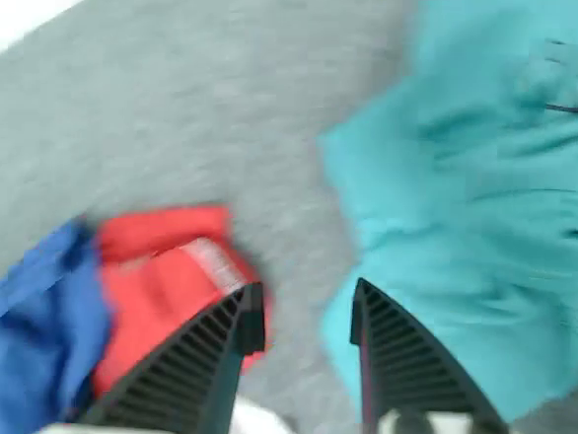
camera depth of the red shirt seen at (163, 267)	29.5 cm
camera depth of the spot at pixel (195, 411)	8.3 cm
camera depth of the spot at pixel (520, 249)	26.8 cm
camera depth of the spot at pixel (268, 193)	32.7 cm
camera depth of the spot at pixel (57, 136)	38.3 cm
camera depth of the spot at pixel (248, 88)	34.0 cm
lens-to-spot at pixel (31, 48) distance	40.2 cm
